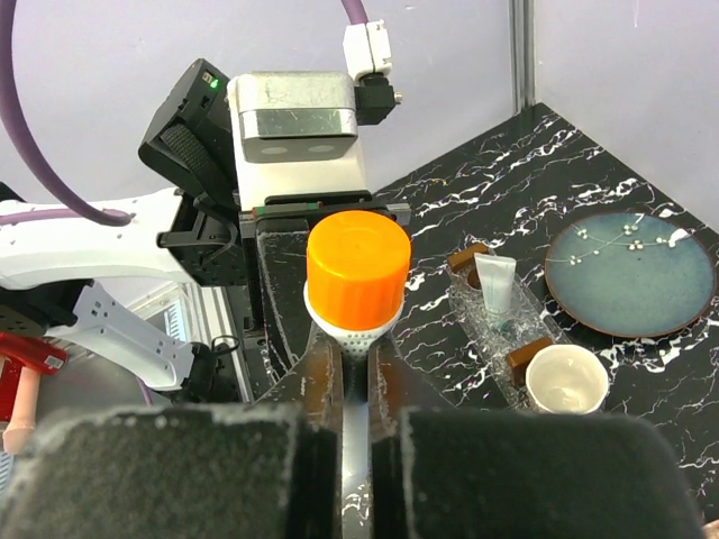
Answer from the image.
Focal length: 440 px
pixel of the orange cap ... (357,267)
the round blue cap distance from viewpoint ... Not in view.
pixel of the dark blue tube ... Not visible.
